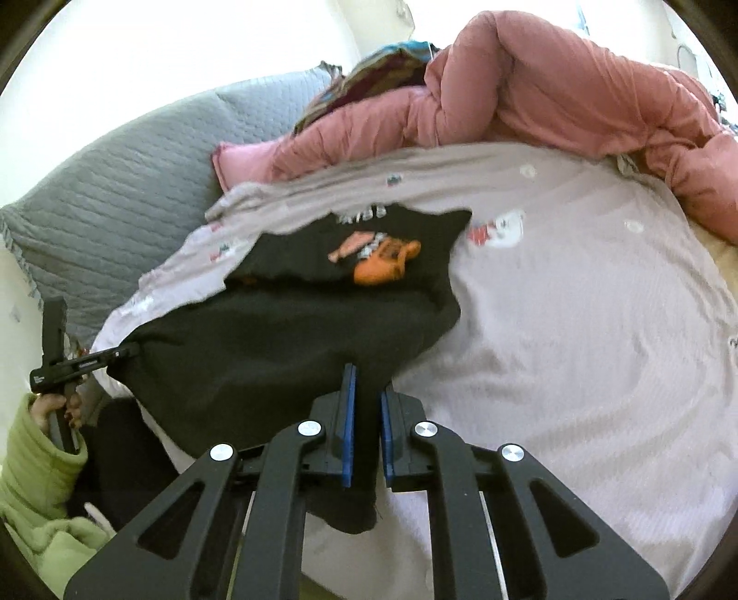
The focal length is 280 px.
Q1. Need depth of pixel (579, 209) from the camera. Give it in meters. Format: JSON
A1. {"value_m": 0.315}

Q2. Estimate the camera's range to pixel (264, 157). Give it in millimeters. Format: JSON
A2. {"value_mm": 906}

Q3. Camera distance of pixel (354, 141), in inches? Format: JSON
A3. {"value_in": 25.9}

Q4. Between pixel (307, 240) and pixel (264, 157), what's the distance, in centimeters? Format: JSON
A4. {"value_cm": 68.7}

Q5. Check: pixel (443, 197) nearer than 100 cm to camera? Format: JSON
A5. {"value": true}

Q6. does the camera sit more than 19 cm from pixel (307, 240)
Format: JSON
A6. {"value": true}

